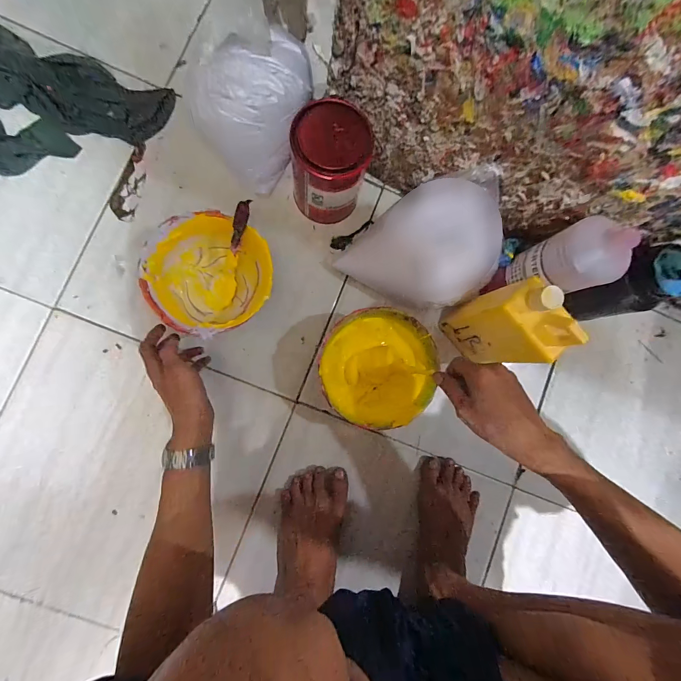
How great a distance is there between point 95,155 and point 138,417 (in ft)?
1.397

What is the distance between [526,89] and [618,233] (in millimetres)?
179

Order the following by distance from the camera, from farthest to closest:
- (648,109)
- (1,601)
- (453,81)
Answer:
(1,601), (453,81), (648,109)

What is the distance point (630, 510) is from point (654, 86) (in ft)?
1.203

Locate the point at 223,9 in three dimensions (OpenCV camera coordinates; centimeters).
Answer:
(-14.5, -41.0, 40.0)

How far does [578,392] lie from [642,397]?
13.0 centimetres

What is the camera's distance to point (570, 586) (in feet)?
1.753

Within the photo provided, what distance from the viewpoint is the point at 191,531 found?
1.169ft

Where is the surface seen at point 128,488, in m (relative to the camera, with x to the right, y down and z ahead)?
(-0.325, 0.226, 0.495)

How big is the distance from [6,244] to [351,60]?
0.566 metres

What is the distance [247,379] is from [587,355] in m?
0.591

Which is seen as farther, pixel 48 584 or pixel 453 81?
pixel 48 584

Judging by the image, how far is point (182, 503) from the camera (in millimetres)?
359

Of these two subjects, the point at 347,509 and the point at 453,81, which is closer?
the point at 453,81

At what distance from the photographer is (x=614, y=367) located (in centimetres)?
58.1

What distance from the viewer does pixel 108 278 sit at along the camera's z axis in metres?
0.505

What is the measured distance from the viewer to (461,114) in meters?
0.366

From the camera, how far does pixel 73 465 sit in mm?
491

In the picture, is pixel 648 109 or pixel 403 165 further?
pixel 403 165

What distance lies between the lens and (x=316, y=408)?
0.529 metres

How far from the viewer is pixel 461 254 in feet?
1.590

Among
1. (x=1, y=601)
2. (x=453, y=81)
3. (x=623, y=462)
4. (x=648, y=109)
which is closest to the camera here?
(x=648, y=109)

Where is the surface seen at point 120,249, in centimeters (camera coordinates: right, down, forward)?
(-35.0, -14.4, 51.2)
